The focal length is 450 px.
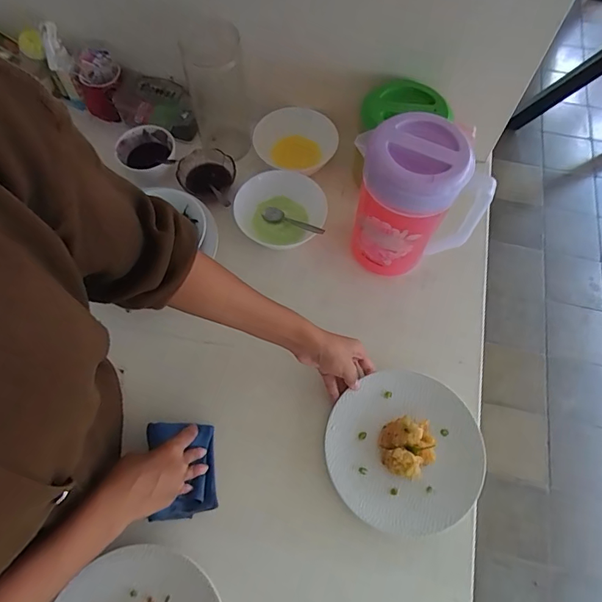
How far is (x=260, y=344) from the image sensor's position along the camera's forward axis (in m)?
0.654

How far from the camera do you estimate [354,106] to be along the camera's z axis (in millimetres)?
756

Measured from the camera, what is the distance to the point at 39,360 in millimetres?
257

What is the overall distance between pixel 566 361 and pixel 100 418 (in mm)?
1525

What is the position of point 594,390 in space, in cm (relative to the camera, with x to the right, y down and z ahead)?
(95.8, 29.3, 145.7)

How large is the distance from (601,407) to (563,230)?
2.365 feet

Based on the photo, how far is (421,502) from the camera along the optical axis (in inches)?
22.19

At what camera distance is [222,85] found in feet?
2.452

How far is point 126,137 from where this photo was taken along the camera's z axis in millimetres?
801

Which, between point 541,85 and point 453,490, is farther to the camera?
point 541,85

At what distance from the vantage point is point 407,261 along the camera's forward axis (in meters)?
0.664

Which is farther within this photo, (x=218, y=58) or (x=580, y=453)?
(x=580, y=453)

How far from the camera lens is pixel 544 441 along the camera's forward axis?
4.540 ft

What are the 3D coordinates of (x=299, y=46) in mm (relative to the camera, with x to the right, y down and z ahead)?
(-3, -417, 726)

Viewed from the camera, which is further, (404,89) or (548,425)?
(548,425)

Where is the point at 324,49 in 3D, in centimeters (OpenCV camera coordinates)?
(3.7, -40.4, 71.3)

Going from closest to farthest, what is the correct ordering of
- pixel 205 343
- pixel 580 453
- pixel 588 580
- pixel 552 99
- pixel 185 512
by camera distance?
pixel 185 512
pixel 205 343
pixel 588 580
pixel 580 453
pixel 552 99

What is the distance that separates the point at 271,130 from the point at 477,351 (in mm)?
551

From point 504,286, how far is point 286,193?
4.014 feet

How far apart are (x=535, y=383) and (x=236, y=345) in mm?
1206

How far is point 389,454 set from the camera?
1.881 feet

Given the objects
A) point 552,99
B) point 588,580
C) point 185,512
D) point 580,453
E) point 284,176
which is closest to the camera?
point 185,512

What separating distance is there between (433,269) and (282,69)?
0.430 metres
